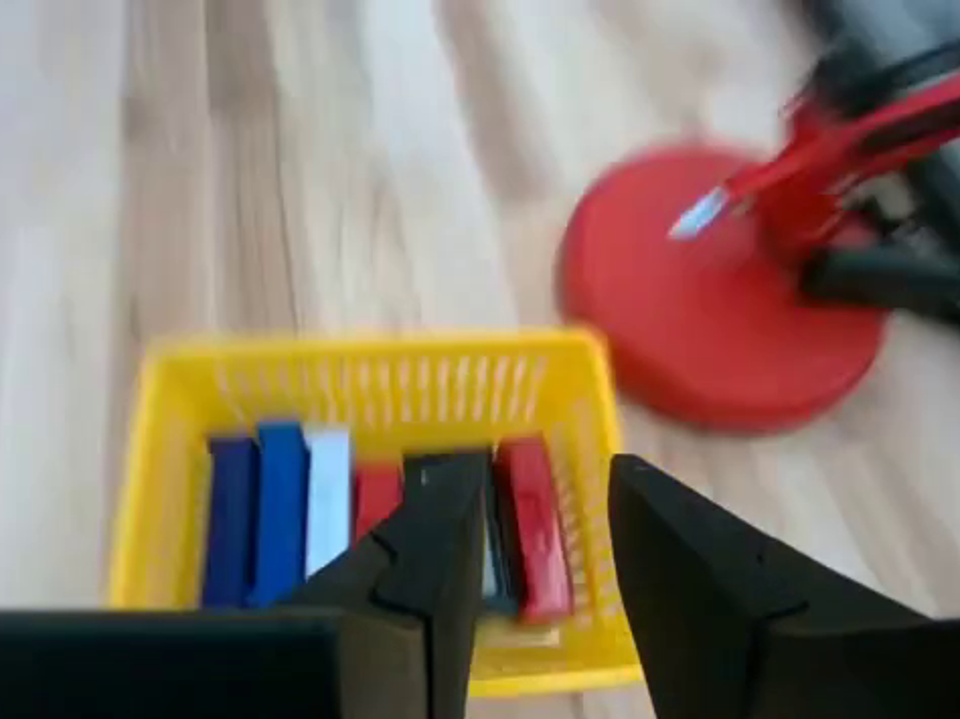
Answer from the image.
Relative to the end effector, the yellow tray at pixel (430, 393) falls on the left.
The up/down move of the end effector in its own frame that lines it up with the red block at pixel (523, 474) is 2 inches down.
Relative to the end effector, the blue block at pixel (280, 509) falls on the left.
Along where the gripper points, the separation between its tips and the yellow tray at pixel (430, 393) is 5 inches.
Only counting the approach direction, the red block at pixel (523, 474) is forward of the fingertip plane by 4 inches.
